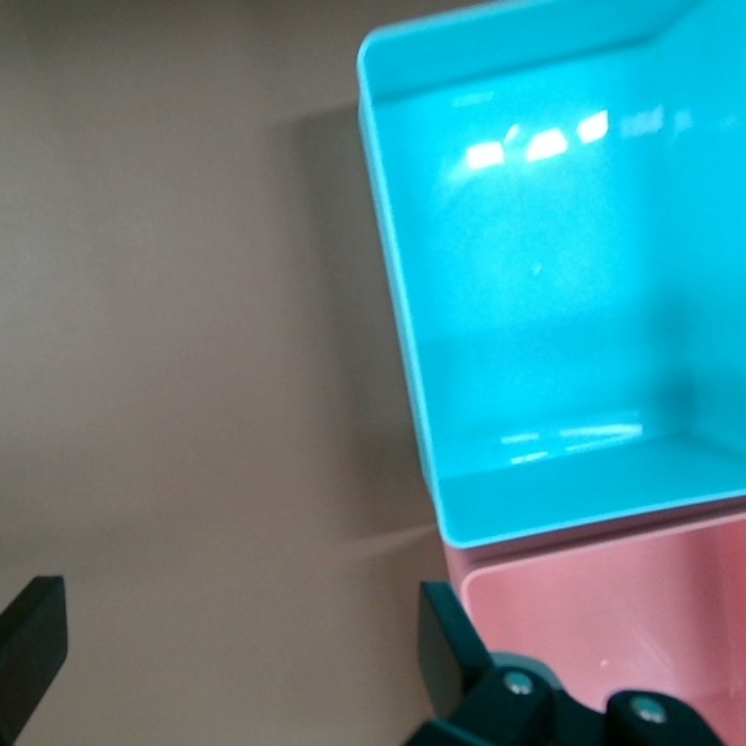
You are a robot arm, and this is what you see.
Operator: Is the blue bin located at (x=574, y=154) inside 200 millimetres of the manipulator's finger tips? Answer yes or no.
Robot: no
